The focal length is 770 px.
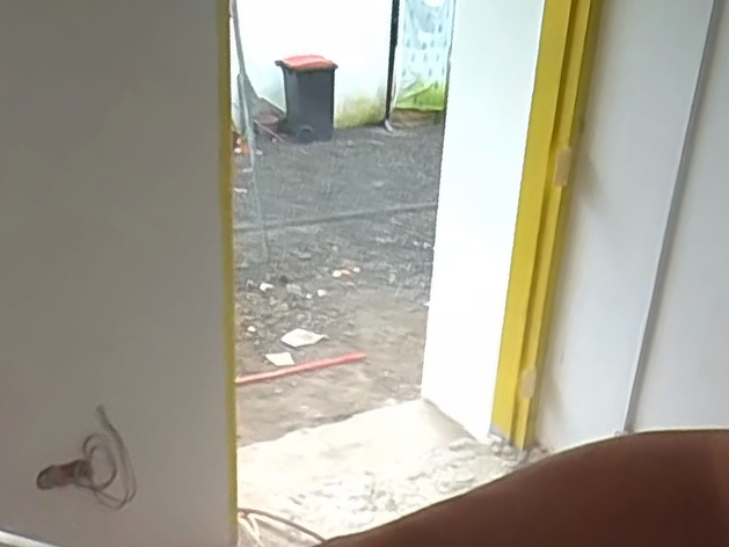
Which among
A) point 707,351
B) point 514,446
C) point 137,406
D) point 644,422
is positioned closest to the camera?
point 707,351

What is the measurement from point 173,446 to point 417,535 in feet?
5.32

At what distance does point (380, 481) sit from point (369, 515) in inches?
5.52

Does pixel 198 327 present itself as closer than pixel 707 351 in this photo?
No

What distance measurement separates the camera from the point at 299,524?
1.88m

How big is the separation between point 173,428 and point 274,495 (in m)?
0.43

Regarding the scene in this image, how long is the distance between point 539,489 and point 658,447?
0.227ft

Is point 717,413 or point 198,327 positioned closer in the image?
point 717,413

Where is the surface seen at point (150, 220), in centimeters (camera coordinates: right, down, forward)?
(-49.4, -12.1, 177.6)

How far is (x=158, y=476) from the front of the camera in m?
1.92

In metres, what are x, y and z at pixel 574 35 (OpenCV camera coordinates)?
(0.584, -0.664, 2.141)

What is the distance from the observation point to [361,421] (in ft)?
8.69

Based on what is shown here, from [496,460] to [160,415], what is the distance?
3.154 ft

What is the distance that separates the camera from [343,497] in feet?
6.52

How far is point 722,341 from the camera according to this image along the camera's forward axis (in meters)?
1.42

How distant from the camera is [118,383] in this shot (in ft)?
6.19

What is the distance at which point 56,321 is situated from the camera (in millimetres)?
1777

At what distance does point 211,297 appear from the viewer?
190.5 centimetres

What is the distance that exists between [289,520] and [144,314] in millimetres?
617

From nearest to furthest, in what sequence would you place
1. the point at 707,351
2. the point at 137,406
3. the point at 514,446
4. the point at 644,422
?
the point at 707,351 → the point at 644,422 → the point at 137,406 → the point at 514,446

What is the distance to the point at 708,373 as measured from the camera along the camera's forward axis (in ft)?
4.91

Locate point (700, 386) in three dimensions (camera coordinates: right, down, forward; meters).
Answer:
(0.671, 0.226, 1.531)

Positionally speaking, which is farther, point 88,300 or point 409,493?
point 409,493
